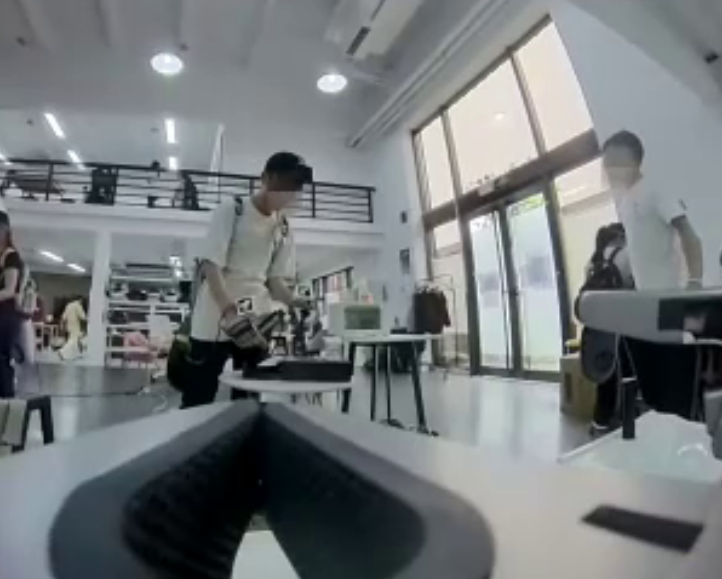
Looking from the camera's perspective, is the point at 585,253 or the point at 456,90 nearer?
the point at 585,253

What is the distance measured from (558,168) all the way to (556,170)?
55 mm

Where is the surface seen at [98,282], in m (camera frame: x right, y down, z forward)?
(-3.956, 0.000, 4.645)

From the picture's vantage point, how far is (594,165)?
395.8 centimetres

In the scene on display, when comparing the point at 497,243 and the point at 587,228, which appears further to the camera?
the point at 497,243

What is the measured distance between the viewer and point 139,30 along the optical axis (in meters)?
4.218

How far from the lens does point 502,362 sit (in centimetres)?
507.6

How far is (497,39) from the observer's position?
15.023 feet

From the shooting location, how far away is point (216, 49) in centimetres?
497.4

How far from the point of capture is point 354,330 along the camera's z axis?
2.729 m

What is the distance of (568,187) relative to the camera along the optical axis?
429.8 cm

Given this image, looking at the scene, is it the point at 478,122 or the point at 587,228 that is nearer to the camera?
the point at 587,228

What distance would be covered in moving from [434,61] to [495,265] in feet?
10.136

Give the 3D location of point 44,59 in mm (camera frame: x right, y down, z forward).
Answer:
(-5127, -3834, 3835)

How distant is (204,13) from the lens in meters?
4.271

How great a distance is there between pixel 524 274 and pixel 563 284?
641mm

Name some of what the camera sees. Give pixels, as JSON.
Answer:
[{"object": "railed balcony", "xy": [149, 192]}]

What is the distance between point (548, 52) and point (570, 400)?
4.086 m
